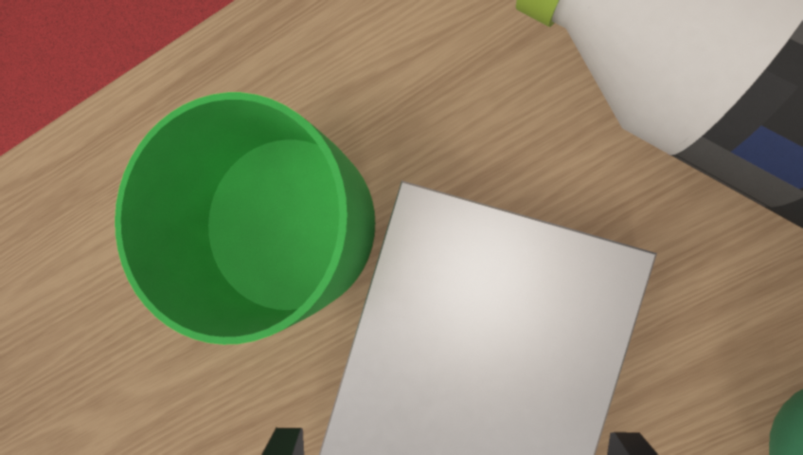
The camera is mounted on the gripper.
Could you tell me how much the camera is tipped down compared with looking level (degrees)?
79

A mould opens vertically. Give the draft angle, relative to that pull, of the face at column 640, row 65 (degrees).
33

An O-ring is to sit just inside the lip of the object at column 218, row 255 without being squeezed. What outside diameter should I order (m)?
0.078

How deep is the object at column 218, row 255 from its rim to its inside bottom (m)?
0.047

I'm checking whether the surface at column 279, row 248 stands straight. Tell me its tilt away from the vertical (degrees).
90

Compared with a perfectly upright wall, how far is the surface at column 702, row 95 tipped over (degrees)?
41

